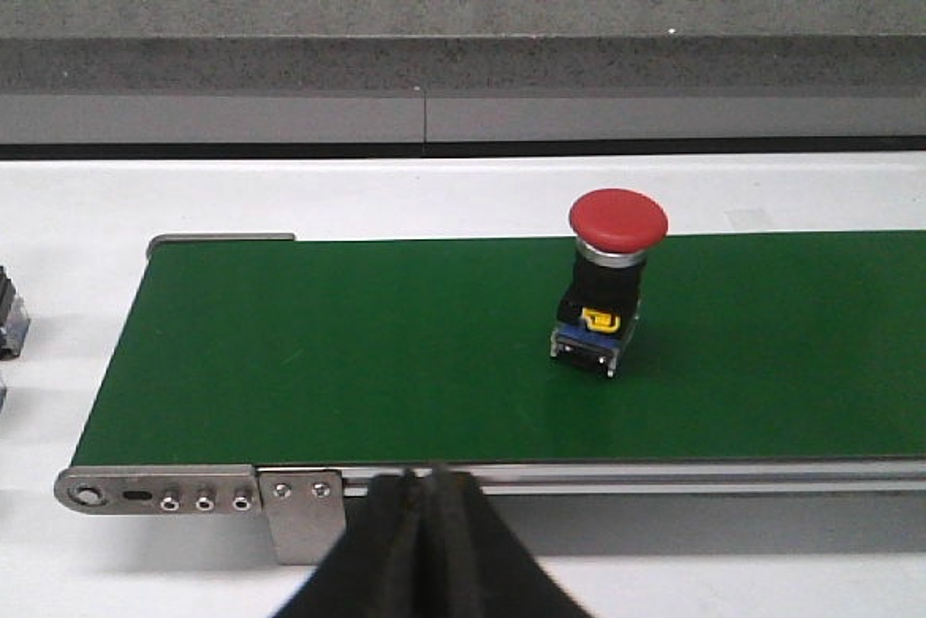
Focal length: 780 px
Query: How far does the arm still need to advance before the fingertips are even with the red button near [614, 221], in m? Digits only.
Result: 0.218
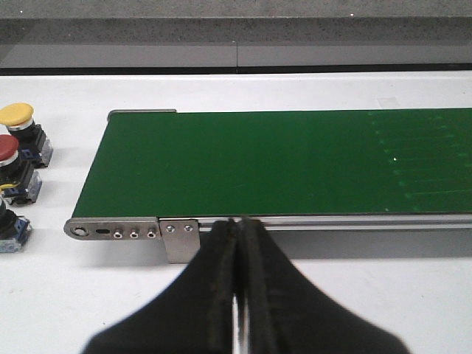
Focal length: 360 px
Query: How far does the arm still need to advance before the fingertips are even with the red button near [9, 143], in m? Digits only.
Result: 0.264
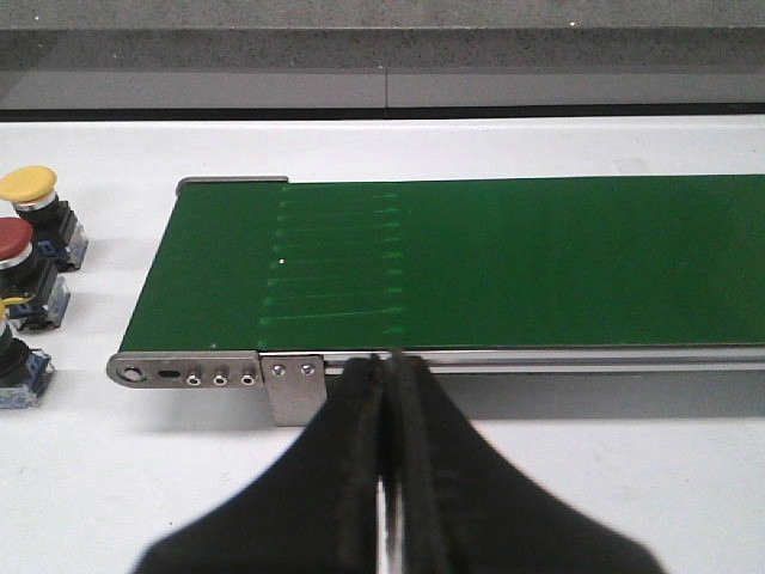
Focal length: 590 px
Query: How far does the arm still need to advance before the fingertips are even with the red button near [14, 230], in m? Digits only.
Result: 0.265
